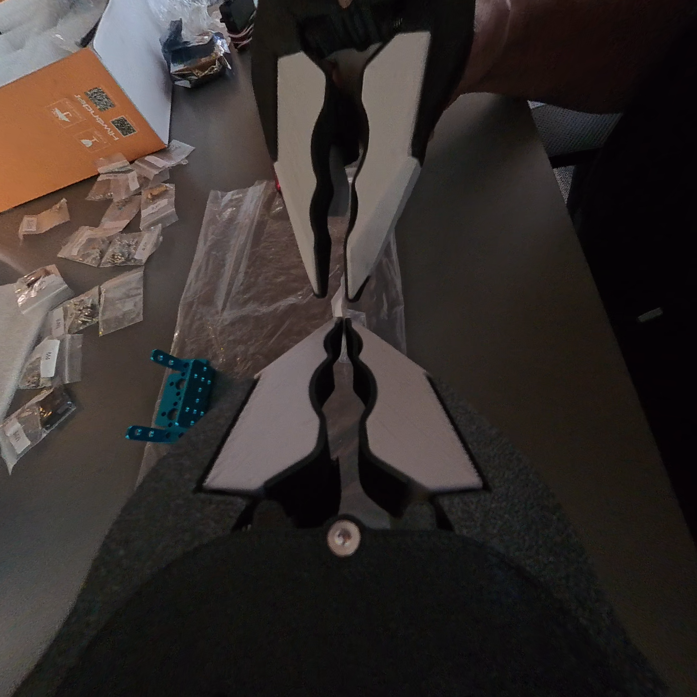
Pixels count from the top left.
For this image, determine the depth of the spot at (354, 66).
[A] 88 millimeters
[B] 56 millimeters
[C] 214 millimeters
[D] 137 millimeters
[D]
For this image, determine the depth of the spot at (612, 459).
[A] 144 millimeters
[B] 72 millimeters
[A]
For this image, determine the depth of the spot at (204, 104).
[A] 79 millimeters
[B] 348 millimeters
[C] 731 millimeters
[D] 166 millimeters
[B]
